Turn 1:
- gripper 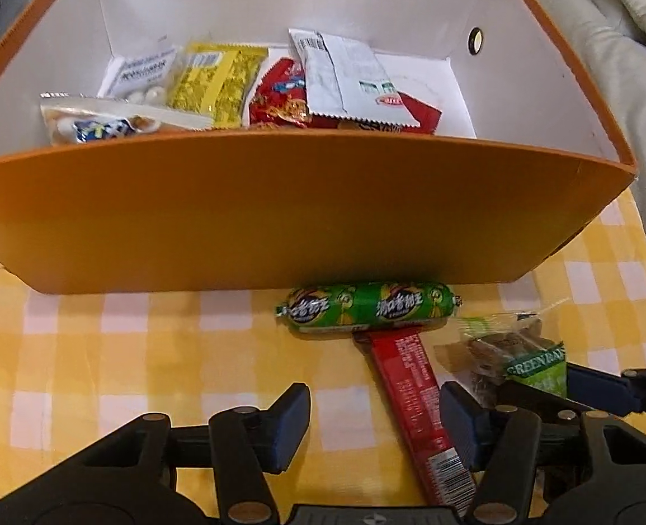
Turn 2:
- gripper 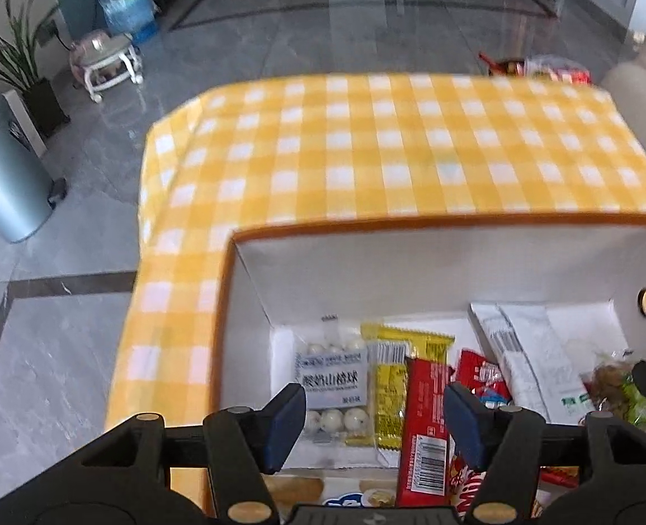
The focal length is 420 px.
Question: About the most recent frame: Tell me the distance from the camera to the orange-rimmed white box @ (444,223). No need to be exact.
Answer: approx. 0.23m

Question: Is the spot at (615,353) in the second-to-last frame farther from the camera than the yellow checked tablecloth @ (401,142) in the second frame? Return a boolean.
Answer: false

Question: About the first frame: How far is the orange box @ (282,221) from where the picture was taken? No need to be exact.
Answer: approx. 0.16m

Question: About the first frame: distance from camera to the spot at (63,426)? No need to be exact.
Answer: approx. 0.17m

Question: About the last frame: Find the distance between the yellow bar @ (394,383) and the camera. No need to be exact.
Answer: approx. 0.27m

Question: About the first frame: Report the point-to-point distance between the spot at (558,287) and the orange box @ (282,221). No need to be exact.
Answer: approx. 0.18m

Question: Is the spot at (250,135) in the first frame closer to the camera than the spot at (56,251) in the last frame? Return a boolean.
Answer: true

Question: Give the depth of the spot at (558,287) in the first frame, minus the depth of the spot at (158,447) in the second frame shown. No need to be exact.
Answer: 0.15m

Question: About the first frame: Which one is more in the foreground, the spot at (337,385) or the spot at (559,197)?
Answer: the spot at (559,197)

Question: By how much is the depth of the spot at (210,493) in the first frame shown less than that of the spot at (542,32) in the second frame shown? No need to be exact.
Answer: 1.41m

